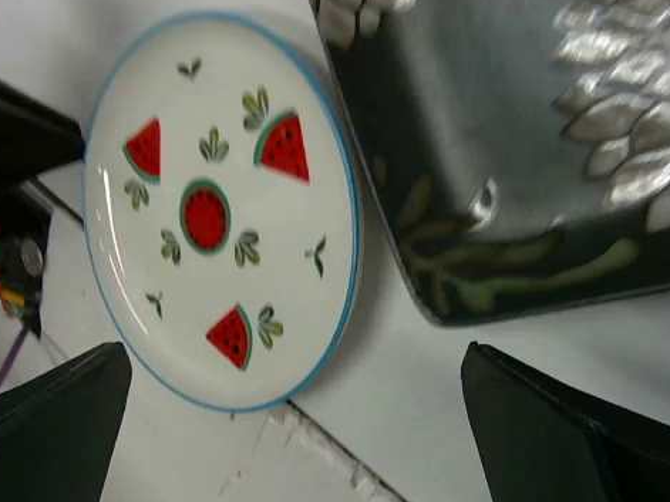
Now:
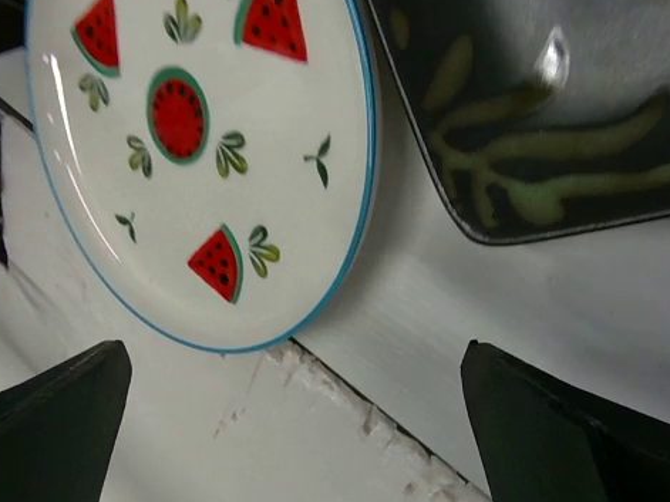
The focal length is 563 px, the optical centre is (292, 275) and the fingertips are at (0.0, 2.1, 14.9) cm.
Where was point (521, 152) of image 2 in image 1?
[466, 260]
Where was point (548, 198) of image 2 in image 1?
[485, 293]
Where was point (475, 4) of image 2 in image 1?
[433, 154]
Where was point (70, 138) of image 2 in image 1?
[112, 230]
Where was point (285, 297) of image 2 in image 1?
[285, 365]
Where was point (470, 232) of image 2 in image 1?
[430, 316]
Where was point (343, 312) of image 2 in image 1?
[335, 382]
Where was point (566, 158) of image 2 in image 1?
[498, 265]
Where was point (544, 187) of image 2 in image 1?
[482, 285]
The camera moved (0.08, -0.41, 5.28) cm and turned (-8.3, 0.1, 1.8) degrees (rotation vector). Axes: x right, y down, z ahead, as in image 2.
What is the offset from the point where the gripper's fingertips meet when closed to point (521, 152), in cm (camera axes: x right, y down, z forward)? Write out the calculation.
Same point in image 1: (466, 260)
Lens distortion: small
With the camera's turn undone = (466, 260) rotated by (8.3, -0.1, -1.8) degrees = (466, 172)
Disparity in x = 466 − 521 = -55 px
Pixels from centre = 466 − 292 = 174 px
Depth = (focal length × move right − pixels from centre × move ahead) ÷ disparity = (563 × 0.08 − 174 × 5.28) ÷ (-55) = (45.04 − 918.72) ÷ (-55) = -873.68 ÷ (-55) = 15.9 cm
Right of the camera = (x − centre x) × depth ÷ focal length = (521 − 292) × 15.9 ÷ 563 = 6.5 cm
Down from the camera = (y − centre y) × depth ÷ focal length = (152 − 275) × 15.9 ÷ 563 = -3.5 cm
From the fingertips = (right, down, depth) − fingertips = (6.5, -3.5, 15.9) − (0.0, 2.1, 14.9) = (6.5, -5.6, 1.0) cm
Between the fingers? no
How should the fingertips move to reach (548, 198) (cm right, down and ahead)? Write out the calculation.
Same point in image 1: (485, 293)
Lens distortion: small
With the camera's turn undone = (485, 293) rotated by (8.3, -0.1, -1.8) degrees = (484, 205)
Disparity in x = 484 − 548 = -64 px
Pixels from centre = 484 − 292 = 192 px
Depth = (focal length × move right − pixels from centre × move ahead) ÷ disparity = (563 × 0.08 − 192 × 5.28) ÷ (-64) = (45.04 − 1013.76) ÷ (-64) = -968.72 ÷ (-64) = 15.1 cm
Right of the camera = (x − centre x) × depth ÷ focal length = (548 − 292) × 15.1 ÷ 563 = 6.9 cm
Down from the camera = (y − centre y) × depth ÷ focal length = (198 − 275) × 15.1 ÷ 563 = -2.1 cm
From the fingertips = (right, down, depth) − fingertips = (6.9, -2.1, 15.1) − (0.0, 2.1, 14.9) = (6.9, -4.2, 0.2) cm
Between the fingers? no
